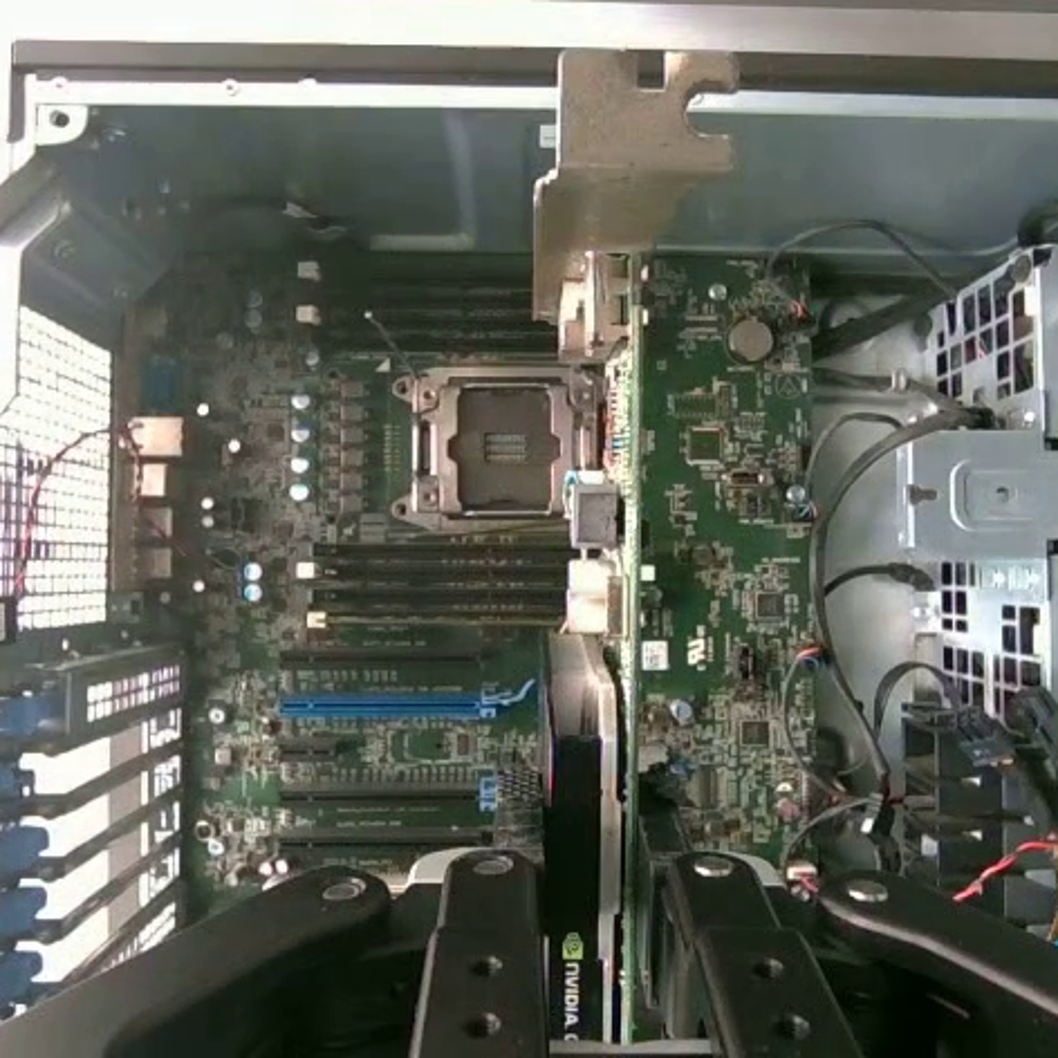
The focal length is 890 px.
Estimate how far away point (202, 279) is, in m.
0.403
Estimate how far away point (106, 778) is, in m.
0.319
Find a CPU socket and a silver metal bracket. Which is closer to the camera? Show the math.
CPU socket: pixel (500, 431), depth: about 40.3 cm
Silver metal bracket: pixel (980, 492), depth: about 32.8 cm
Comparison: 32.8 < 40.3
Answer: silver metal bracket
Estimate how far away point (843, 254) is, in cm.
40.6
